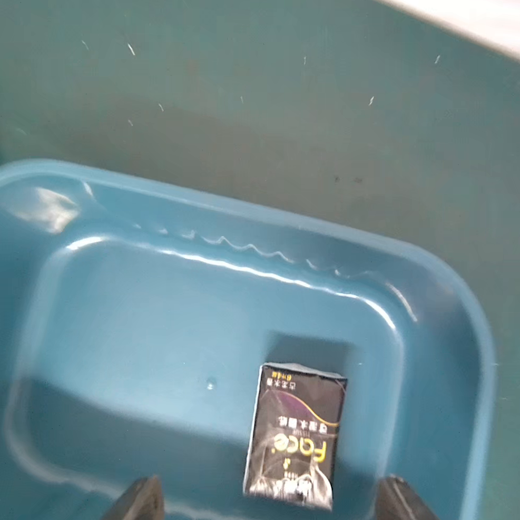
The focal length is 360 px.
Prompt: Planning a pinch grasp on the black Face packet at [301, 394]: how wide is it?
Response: roughly 0.04 m

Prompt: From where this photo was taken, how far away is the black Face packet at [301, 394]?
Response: roughly 0.18 m

